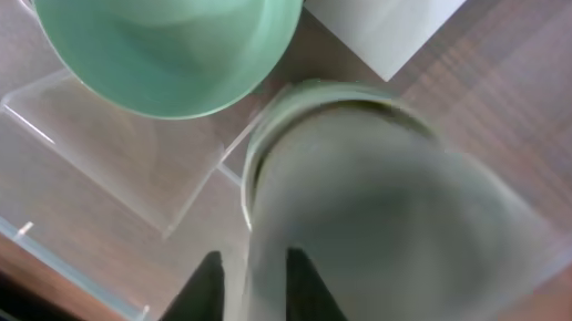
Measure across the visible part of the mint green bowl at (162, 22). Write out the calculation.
True size ≈ 11.3 cm
Edges: (43, 29), (294, 29)
Size in pixels = 294 - 43 = 251 px
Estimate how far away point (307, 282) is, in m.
0.07
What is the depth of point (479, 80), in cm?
22.6
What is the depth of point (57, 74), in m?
0.24
